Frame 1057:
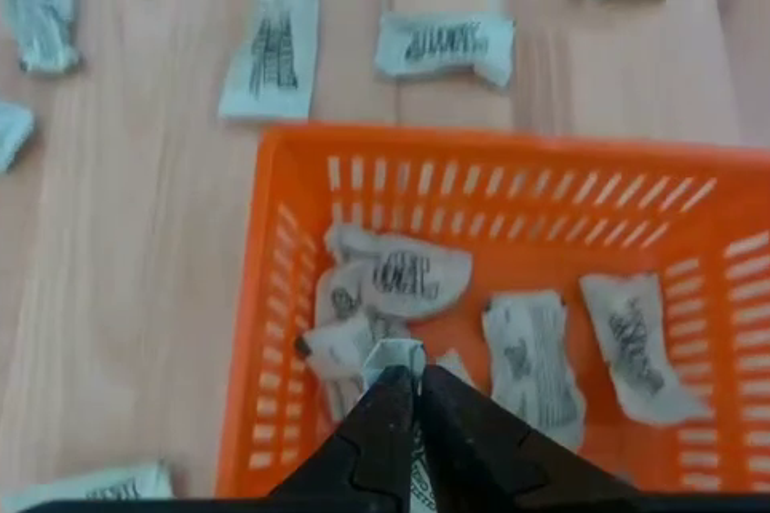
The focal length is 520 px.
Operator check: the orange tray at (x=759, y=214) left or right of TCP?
right
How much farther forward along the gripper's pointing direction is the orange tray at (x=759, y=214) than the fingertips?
2 inches
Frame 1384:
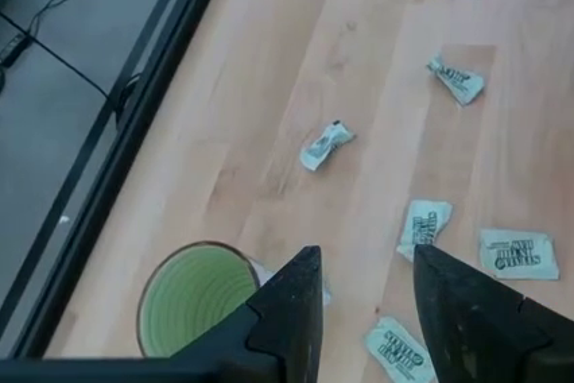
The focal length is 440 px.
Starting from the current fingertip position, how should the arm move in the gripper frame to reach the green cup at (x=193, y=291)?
4 inches to the left, then 4 inches down, then 5 inches forward
